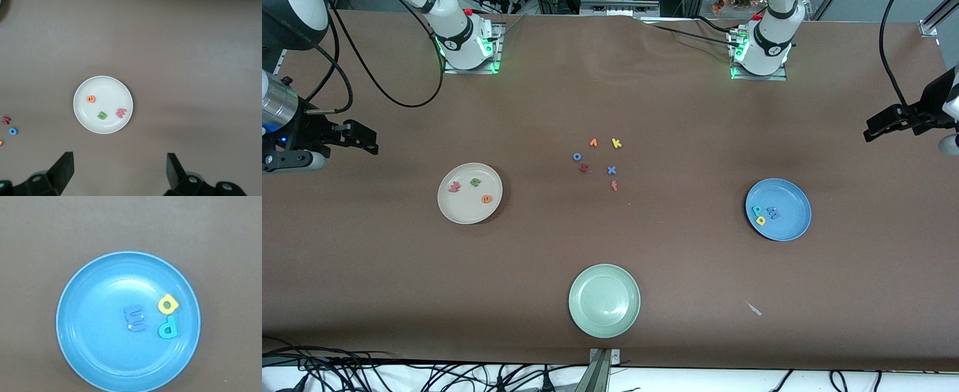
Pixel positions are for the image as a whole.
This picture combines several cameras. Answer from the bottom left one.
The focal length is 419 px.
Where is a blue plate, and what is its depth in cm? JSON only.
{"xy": [104, 350], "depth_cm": 60.0}
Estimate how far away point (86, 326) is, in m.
0.59
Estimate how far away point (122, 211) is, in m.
0.57
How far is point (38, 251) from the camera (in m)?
0.59
